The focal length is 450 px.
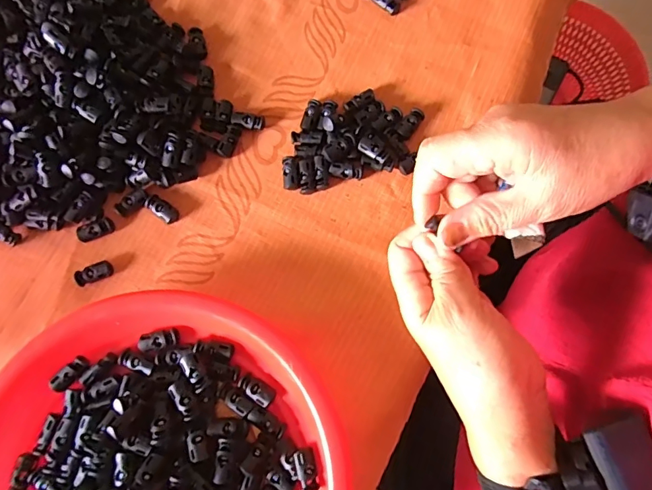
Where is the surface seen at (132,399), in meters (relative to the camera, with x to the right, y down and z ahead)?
(-0.133, 0.107, 0.317)

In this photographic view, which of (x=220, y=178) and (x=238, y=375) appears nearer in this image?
(x=238, y=375)

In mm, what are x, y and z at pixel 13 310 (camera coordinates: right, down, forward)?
(-249, 52, 367)

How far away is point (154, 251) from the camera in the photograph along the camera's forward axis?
1.220ft

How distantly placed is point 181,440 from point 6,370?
128 millimetres

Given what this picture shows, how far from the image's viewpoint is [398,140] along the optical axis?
0.372 metres

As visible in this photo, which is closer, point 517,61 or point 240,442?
point 240,442

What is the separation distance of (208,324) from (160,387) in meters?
0.055

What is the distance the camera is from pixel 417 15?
1.326 feet

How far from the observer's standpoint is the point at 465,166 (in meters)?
0.244

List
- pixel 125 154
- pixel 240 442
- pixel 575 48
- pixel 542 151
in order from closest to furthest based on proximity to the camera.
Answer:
pixel 542 151 < pixel 240 442 < pixel 125 154 < pixel 575 48

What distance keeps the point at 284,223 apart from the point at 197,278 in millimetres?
82

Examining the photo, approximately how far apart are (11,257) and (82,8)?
0.217 meters

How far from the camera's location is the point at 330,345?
0.348 m

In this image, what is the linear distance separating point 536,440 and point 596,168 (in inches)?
5.90

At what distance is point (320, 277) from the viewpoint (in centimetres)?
35.8

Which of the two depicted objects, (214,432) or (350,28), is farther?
(350,28)

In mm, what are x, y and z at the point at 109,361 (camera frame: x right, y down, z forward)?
(-155, 84, 330)

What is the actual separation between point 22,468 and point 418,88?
16.37 inches

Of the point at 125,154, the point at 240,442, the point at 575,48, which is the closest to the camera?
the point at 240,442

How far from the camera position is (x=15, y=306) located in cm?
36.8

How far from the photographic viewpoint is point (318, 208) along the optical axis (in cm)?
37.2

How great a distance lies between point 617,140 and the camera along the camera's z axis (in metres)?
0.230
